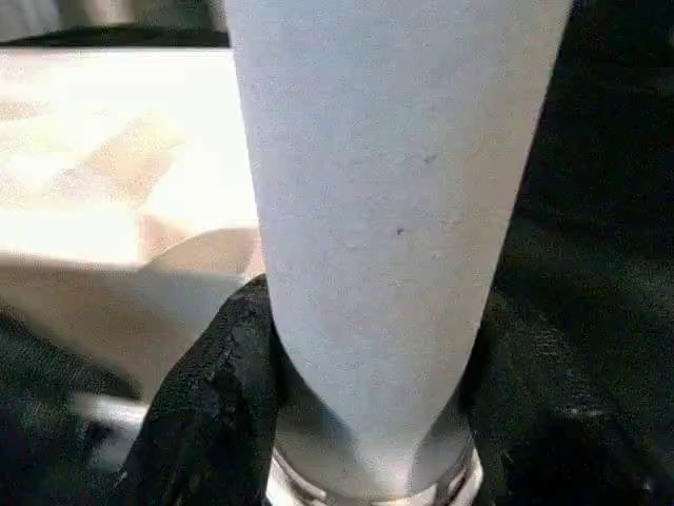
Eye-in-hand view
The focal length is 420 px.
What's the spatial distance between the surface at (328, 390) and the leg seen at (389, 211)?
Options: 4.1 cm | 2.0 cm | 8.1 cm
4.1 cm
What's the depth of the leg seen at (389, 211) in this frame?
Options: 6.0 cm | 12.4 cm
6.0 cm
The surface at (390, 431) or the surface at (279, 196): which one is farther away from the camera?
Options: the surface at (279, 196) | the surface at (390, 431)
the surface at (390, 431)
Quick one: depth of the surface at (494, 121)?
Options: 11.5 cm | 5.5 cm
5.5 cm
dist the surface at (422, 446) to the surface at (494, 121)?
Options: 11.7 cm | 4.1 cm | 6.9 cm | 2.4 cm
6.9 cm
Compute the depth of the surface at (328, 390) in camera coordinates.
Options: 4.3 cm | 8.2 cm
8.2 cm
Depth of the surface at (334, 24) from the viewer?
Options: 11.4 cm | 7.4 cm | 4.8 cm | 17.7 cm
4.8 cm
